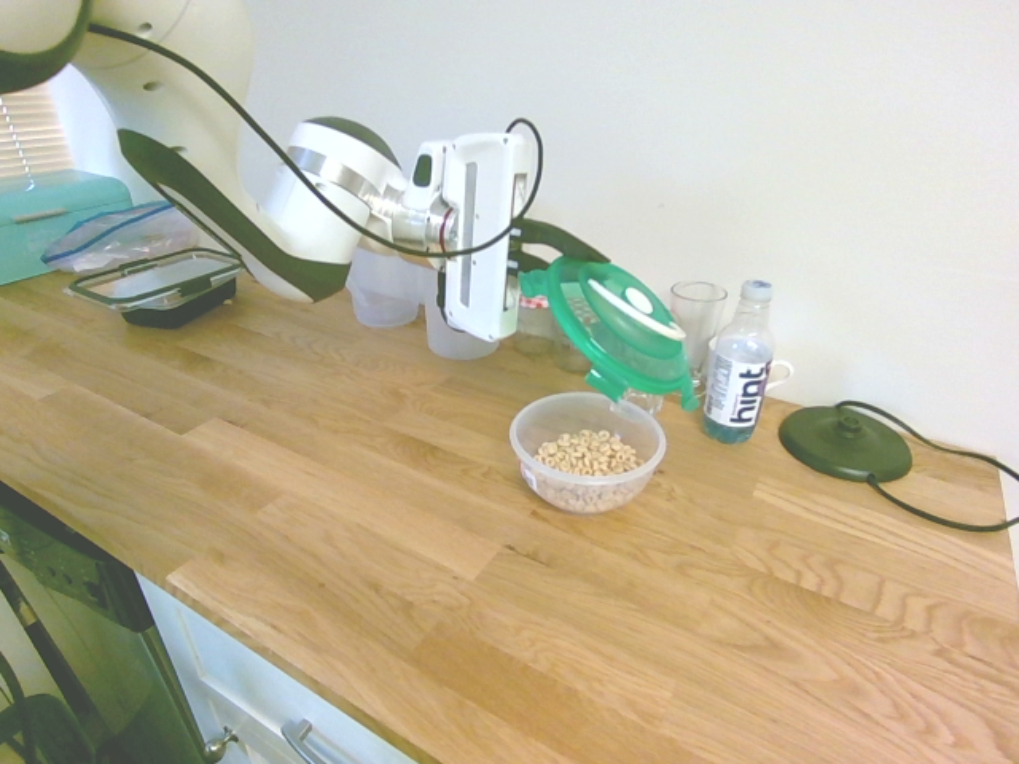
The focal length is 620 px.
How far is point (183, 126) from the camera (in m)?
0.402
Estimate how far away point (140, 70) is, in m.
0.363
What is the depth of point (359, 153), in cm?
58.1
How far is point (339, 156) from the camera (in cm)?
57.2
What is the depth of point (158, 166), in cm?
41.6
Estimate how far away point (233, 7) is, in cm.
38.6
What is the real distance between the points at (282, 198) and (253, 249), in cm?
8.2
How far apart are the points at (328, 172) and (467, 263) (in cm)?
15.4
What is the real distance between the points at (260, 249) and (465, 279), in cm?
20.1
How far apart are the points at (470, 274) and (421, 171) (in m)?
0.109
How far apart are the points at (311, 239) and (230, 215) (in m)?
0.103
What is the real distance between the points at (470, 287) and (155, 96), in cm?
31.6
